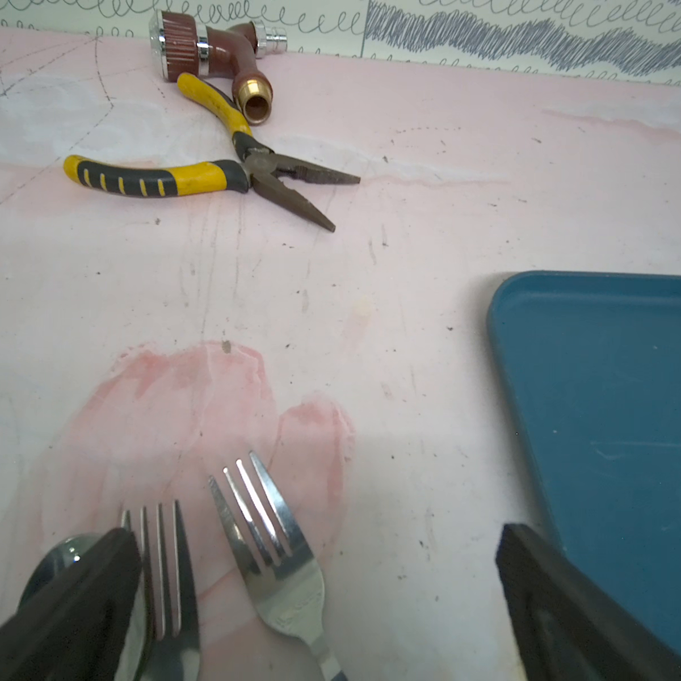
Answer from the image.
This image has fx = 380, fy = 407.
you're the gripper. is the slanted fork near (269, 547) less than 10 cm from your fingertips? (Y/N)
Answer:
Y
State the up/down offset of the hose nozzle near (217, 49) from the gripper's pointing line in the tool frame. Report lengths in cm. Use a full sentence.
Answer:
Seen from the wrist camera, the hose nozzle near (217, 49) sits off the gripper axis vertically, at 13.4 cm up.
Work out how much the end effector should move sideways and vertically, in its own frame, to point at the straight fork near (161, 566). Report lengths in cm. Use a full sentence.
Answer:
In the tool frame, pointing the fingers straight at the straight fork near (161, 566) calls for a shift of 5.2 cm left and 3.2 cm down.
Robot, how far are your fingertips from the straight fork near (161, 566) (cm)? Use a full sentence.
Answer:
Measured from the fingertips, the straight fork near (161, 566) is 6.3 cm away.
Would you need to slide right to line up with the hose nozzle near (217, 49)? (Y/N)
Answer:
N
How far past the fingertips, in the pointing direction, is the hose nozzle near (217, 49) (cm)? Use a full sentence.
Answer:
The remaining forward travel before the fingers are even with the hose nozzle near (217, 49) is 26.2 cm.
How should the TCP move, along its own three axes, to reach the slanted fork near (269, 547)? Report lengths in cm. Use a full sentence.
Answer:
Measured from the fingertips in the tool frame, the slanted fork near (269, 547) lies 1.7 cm left, 3.3 cm down and 2.4 cm forward.
